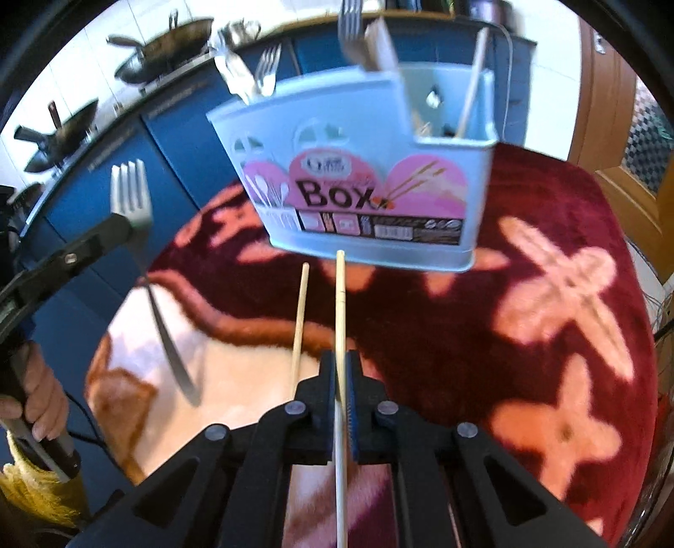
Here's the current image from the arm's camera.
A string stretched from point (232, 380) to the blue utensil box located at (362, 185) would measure 157 mm.
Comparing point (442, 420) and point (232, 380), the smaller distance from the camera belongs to point (442, 420).
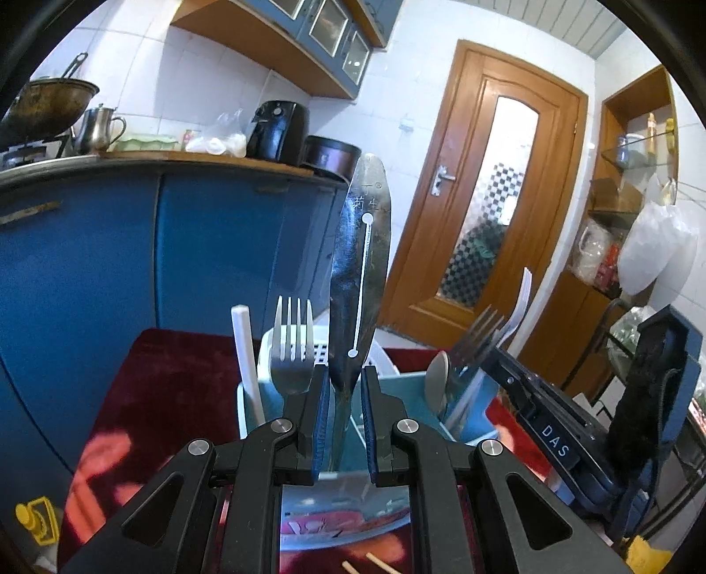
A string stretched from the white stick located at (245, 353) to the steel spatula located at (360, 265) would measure 67 mm.
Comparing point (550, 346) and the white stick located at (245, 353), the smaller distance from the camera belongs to the white stick located at (245, 353).
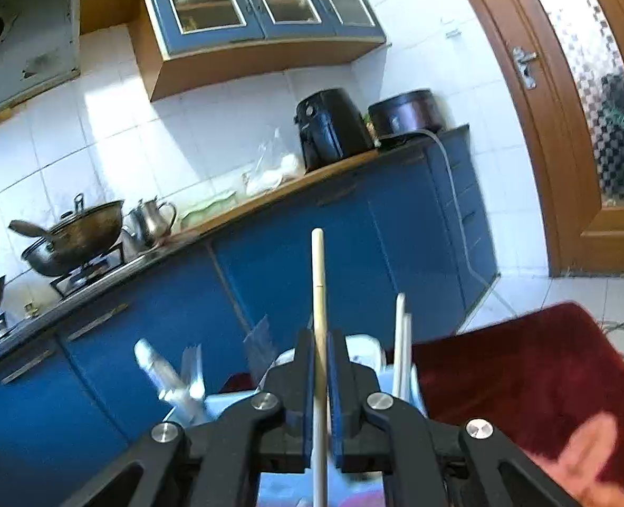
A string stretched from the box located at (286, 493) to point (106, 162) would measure 1149 mm.
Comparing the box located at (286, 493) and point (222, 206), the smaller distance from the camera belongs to the box located at (286, 493).
